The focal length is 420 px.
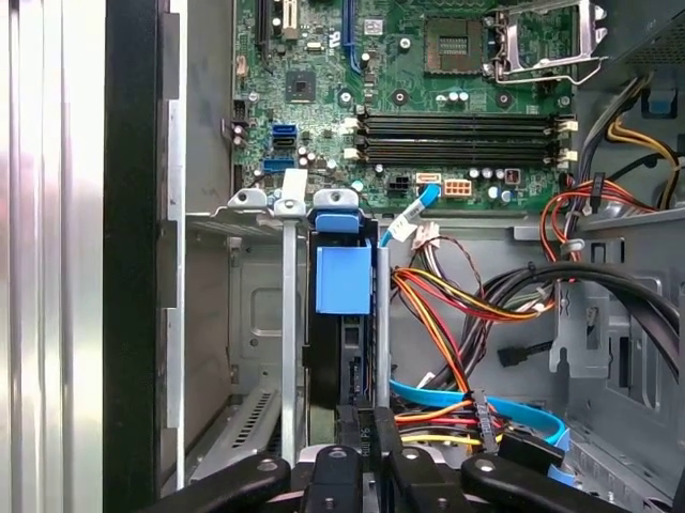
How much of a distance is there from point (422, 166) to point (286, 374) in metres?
0.193

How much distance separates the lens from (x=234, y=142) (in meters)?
0.297

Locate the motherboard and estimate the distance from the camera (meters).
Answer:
(428, 96), 0.304 meters

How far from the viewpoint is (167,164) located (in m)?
0.154

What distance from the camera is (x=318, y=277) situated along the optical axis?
16.4cm

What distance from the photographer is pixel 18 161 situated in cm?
32.4

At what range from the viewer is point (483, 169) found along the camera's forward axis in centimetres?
29.8

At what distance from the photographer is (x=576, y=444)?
0.240m

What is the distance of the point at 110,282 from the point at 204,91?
15.0 cm

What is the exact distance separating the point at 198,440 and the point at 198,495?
0.146m

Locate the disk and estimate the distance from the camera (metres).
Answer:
[345, 321], 0.169 metres

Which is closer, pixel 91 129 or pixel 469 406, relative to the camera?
pixel 469 406

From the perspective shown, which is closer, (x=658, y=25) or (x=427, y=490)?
(x=427, y=490)

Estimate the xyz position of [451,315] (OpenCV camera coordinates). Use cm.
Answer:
(7.9, 3.9, 30.9)

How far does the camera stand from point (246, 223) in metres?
0.205

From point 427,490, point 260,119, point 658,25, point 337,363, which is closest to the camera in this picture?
point 427,490

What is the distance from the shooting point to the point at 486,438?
15.8cm

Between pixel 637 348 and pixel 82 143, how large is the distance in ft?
1.449

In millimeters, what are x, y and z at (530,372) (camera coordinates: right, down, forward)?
(143, 84, 320)
